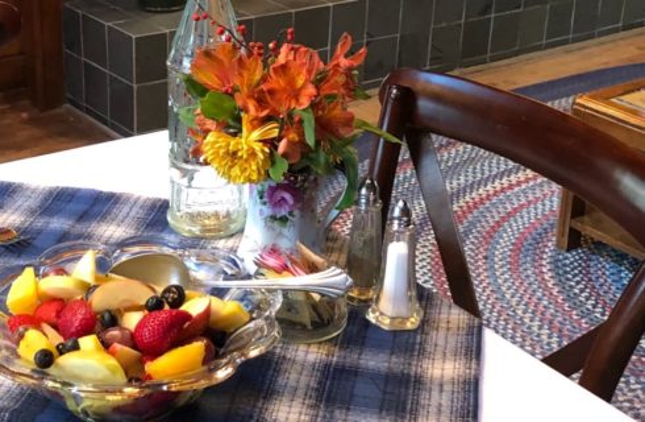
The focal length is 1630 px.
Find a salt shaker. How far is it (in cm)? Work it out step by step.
Location: (398, 276)
Edges: (394, 329), (402, 201)
Span in the image = √((402 - 394)² + (329 - 201)²) = 128 px
Real span ≈ 11.1 cm
Depth = focal length × real span / span in the image = 1630 × 11.1 / 128 = 141.4 cm
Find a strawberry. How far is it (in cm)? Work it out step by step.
Location: (159, 330)
Edges: (137, 347), (186, 311)
Span in the image = √((186 - 137)² + (347 - 311)²) = 61 px
Real span ≈ 4.6 cm
Depth = focal length × real span / span in the image = 1630 × 4.6 / 61 = 122.9 cm
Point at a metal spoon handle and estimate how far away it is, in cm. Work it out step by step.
Location: (302, 282)
Edges: (202, 282), (352, 282)
Span in the image = 352 - 202 = 150 px
Real span ≈ 12.4 cm
Depth = focal length × real span / span in the image = 1630 × 12.4 / 150 = 134.7 cm
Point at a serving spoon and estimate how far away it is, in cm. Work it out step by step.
Location: (204, 274)
Edges: (112, 267), (349, 285)
Span in the image = √((349 - 112)² + (285 - 267)²) = 238 px
Real span ≈ 20.3 cm
Depth = focal length × real span / span in the image = 1630 × 20.3 / 238 = 139.0 cm
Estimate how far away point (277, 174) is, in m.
1.334
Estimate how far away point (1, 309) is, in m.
1.312
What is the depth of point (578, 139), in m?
1.491
